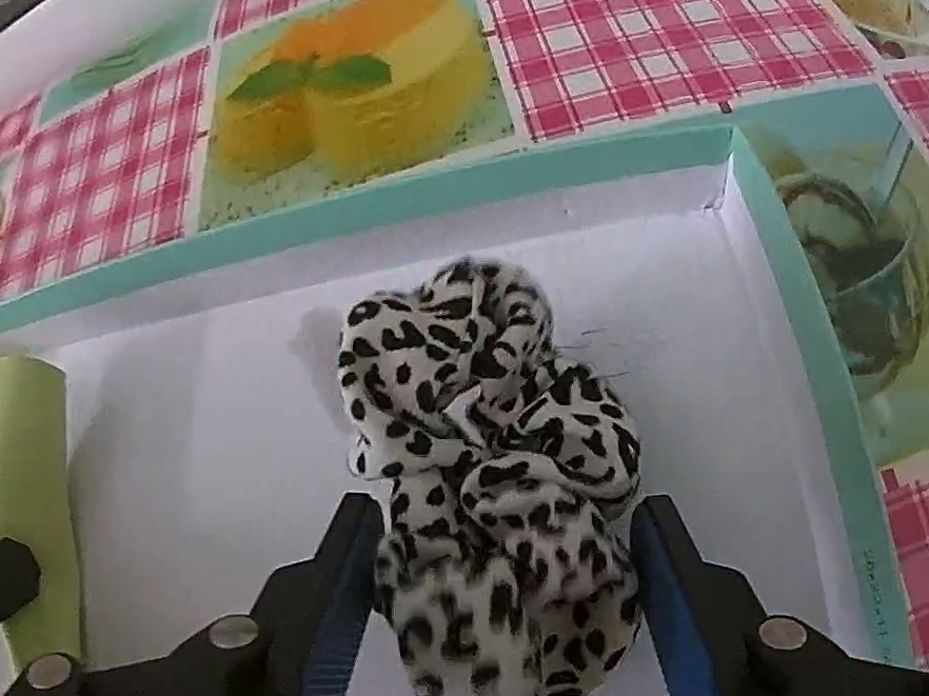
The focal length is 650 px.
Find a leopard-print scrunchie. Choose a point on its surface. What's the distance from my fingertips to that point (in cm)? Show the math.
Where the fingertips would meet: at (505, 517), depth ≈ 12.9 cm
Leopard-print scrunchie: at (490, 398), depth ≈ 12.0 cm
Ahead = object depth − fingertip depth = 12.0 − 12.9 = -0.9 cm
Right of the fingertips ≈ -0.3 cm
Down from the fingertips ≈ -2.5 cm
Total distance = √(ahead² + right² + down²) = √((-0.9)² + (-0.3)² + (-2.5)²) = 2.7 cm
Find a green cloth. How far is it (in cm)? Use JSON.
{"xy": [32, 472], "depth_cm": 14.5}
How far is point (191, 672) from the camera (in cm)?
6.6
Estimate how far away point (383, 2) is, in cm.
23.3
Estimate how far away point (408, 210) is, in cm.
15.7
